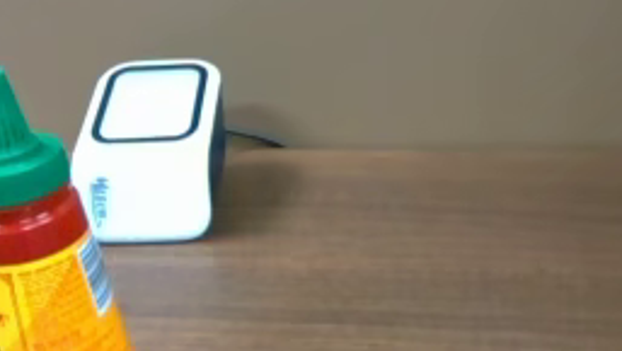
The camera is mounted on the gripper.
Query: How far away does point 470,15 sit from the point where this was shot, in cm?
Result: Around 58.6 cm.
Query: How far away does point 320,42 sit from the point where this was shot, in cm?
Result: Around 61.3 cm.
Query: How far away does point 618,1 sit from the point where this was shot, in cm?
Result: Around 56.6 cm.
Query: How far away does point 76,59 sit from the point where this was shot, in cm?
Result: Around 64.9 cm.
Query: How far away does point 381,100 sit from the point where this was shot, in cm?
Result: Around 62.9 cm.
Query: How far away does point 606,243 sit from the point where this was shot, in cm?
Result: Around 48.9 cm.
